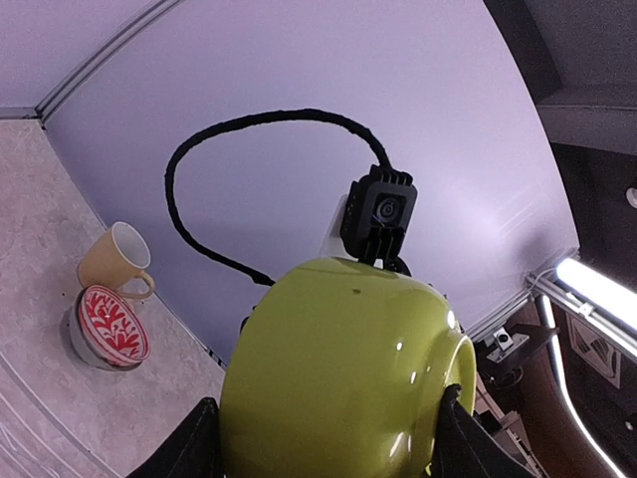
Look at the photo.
> Can you estimate how far the point at (379, 127) is from the point at (433, 242)? [millimeters] Number only.
274
> The point at (46, 30) and the point at (281, 177): which of them is farther from the lens?
point at (281, 177)
> Compute the depth of the point at (379, 127) in camera coordinates. [millimeters] Number only.
666
